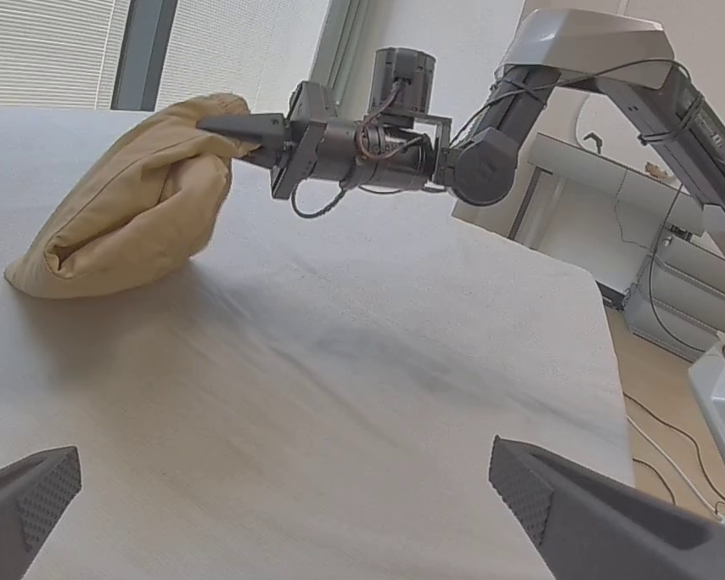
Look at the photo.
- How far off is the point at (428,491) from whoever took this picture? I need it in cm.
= 33.5
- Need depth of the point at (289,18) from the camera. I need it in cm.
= 177.7
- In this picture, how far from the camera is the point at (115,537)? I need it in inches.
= 8.1
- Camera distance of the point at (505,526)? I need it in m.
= 0.325
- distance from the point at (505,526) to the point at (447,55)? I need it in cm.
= 204.4
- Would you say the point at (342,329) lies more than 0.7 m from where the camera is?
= no
